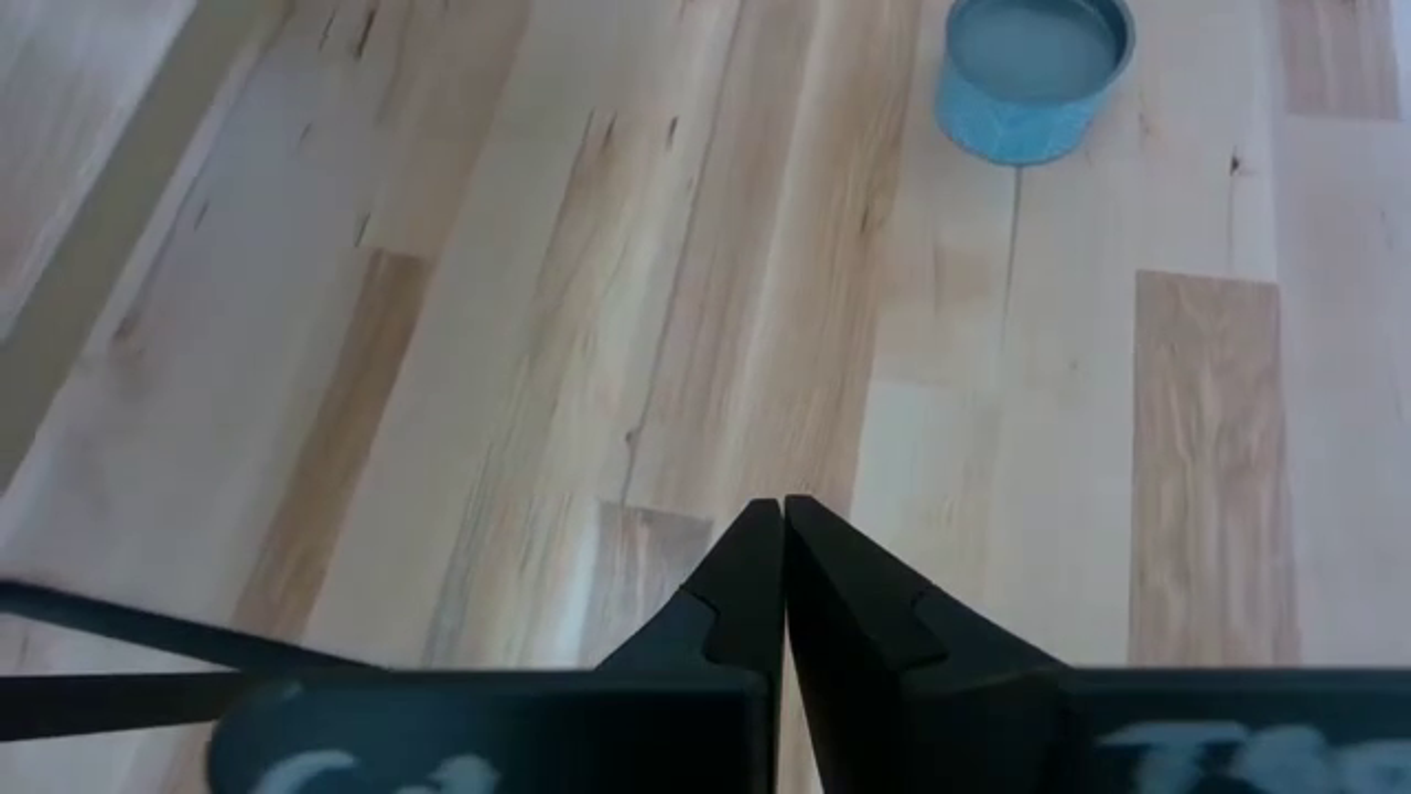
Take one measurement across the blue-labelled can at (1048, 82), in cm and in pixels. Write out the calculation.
True size ≈ 5.7 cm
Edge pixels: (940, 82), (1112, 82)
Size in the image = 1112 - 940 = 172 px
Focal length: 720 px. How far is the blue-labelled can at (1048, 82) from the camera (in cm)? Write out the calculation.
Distance from the camera = focal length * true size / size in the image = 720 * 5.7 / 172 = 23.9 cm
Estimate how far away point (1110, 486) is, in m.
0.231
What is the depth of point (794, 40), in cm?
30.5
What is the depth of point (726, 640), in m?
0.063
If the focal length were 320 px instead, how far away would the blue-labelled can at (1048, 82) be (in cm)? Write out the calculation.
Distance from the camera = focal length * true size / size in the image = 320 * 5.7 / 172 = 10.6 cm
